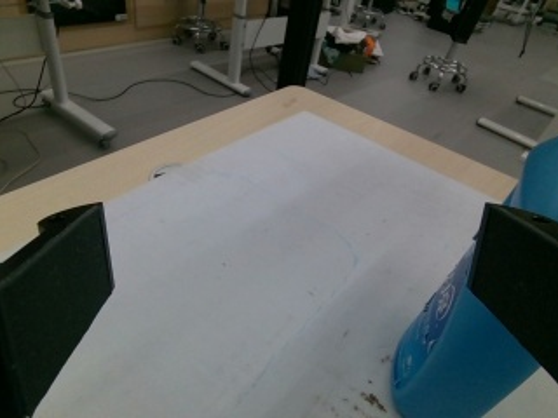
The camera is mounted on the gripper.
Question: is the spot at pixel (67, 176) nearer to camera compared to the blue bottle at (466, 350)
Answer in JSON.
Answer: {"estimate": false}

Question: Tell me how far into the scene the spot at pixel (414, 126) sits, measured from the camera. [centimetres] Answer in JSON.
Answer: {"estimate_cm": 229.4}

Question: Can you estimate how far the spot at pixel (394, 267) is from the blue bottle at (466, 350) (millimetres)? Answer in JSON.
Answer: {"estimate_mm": 148}

